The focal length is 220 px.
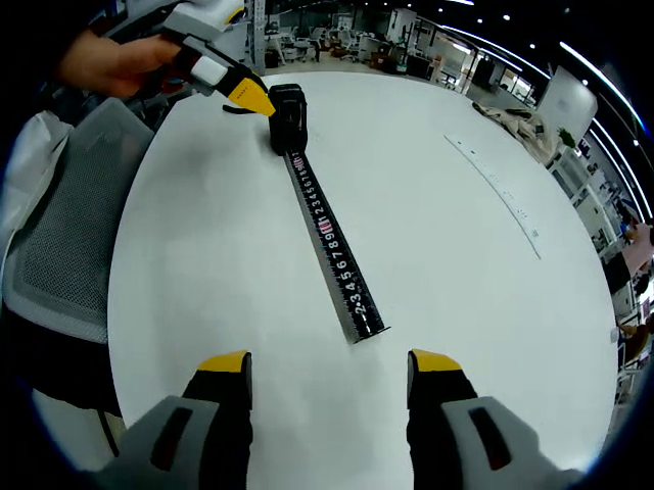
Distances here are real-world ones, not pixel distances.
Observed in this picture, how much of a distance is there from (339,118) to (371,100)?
151 millimetres

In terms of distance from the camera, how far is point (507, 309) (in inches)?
7.08

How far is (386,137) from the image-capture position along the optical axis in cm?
30.8

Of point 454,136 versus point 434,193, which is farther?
point 454,136

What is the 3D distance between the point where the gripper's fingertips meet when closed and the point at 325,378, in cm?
3.8

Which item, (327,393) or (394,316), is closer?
(327,393)

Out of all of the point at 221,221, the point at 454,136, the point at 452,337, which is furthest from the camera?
the point at 454,136

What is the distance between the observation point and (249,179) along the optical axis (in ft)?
0.76

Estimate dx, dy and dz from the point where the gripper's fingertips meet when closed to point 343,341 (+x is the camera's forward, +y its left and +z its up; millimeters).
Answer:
(32, -6, -8)

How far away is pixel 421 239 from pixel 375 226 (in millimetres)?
51

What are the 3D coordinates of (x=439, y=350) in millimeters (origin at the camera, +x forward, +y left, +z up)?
(158, -95, -86)

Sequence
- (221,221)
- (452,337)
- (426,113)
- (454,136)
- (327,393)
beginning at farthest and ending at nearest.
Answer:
(426,113), (454,136), (221,221), (452,337), (327,393)

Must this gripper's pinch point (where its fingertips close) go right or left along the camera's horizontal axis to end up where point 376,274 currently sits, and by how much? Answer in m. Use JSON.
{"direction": "right", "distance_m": 0.036}

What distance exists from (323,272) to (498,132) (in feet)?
2.53

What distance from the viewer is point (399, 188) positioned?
0.25m

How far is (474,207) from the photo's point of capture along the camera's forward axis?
251mm

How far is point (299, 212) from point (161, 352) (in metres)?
0.19

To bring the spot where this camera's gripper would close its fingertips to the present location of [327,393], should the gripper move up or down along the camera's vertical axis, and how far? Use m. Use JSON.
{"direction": "down", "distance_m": 0.044}

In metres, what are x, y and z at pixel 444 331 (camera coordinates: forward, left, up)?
(0.166, -0.102, -0.071)

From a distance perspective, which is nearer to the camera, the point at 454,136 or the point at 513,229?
the point at 513,229

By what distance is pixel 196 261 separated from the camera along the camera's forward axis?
17.6 cm

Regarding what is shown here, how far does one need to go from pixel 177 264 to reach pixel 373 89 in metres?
0.59

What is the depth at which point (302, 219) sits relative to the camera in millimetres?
210

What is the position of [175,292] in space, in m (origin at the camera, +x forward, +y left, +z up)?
(0.159, 0.143, -0.037)

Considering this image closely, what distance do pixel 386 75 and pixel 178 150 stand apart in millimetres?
4199

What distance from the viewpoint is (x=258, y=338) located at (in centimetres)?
15.2

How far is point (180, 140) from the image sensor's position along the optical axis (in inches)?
10.97
